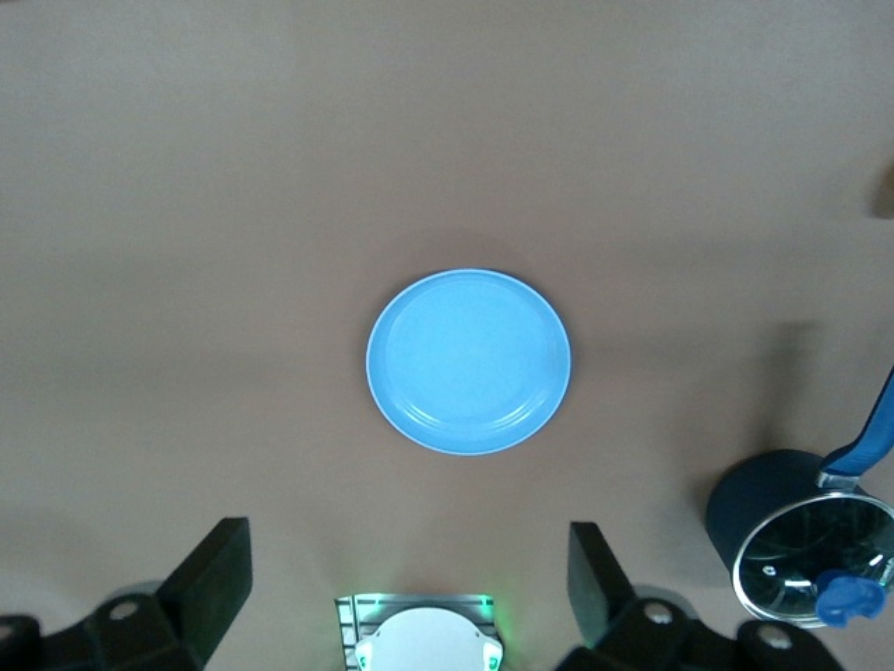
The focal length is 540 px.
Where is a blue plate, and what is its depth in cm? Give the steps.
Position in the image: (470, 350)
Endpoints: (368, 371), (568, 352)
Span in the image = √((568 − 368)² + (371 − 352)²) = 201 px
True span ≈ 19.7 cm
Distance from the camera = focal length × true span ÷ span in the image = 540 × 19.7 ÷ 201 = 52.9 cm
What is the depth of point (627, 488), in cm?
59.7
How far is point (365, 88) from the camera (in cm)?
45.8
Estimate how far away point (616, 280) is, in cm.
51.4
